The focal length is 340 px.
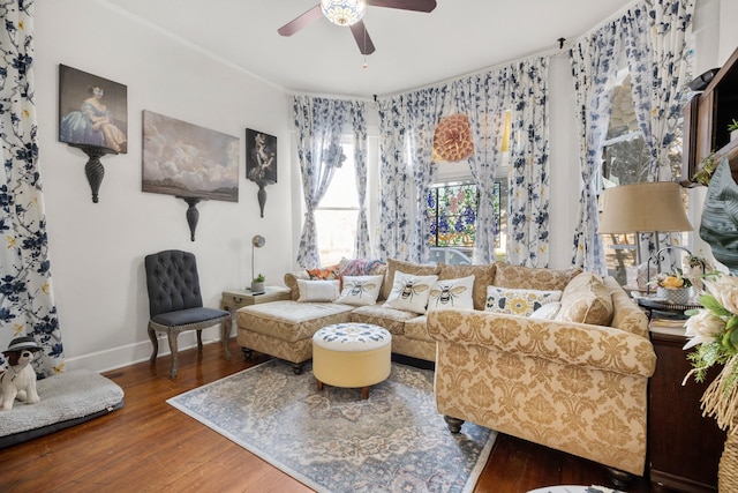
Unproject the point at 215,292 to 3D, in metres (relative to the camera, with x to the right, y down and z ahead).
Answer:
(-1.70, 0.51, 3.72)

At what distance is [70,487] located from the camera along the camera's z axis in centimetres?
156

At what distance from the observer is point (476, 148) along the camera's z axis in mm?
3879

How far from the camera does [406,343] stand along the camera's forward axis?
297cm

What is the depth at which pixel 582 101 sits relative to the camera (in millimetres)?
3184

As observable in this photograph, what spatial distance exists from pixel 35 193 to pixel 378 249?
11.2 feet

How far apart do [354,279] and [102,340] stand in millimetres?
2301

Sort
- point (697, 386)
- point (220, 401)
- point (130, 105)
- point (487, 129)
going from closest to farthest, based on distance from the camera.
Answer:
point (697, 386) < point (220, 401) < point (130, 105) < point (487, 129)

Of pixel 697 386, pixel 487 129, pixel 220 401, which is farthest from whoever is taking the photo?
pixel 487 129

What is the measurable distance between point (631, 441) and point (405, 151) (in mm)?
3733

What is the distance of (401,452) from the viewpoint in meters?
1.81

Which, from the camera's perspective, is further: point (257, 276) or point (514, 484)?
point (257, 276)

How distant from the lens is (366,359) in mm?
2348

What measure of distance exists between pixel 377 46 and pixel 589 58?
2002 mm

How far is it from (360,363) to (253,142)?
299 cm

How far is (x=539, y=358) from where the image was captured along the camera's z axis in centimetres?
164

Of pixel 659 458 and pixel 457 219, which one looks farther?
pixel 457 219

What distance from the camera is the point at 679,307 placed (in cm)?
174

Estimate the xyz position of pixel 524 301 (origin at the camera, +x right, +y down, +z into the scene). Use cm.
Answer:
(126, 45, 273)

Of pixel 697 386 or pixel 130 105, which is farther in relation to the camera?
pixel 130 105

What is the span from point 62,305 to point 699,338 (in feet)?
12.1

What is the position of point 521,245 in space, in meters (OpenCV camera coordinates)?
(1.63, -0.01, 3.59)

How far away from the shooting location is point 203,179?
11.6 ft
